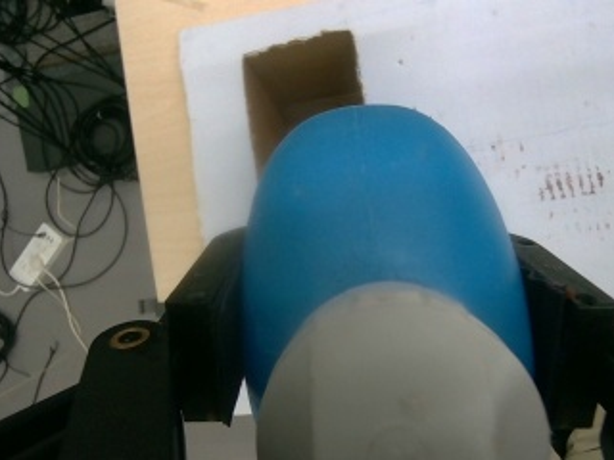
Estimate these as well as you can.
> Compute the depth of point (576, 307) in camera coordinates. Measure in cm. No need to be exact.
7 centimeters.
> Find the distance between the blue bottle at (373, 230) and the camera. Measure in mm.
76 millimeters.
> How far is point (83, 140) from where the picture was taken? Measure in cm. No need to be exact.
141 centimeters.
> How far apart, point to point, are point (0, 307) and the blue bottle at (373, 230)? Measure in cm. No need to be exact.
180 centimeters.
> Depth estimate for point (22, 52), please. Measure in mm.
1418 millimeters.
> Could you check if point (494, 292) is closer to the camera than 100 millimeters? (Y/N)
Y.
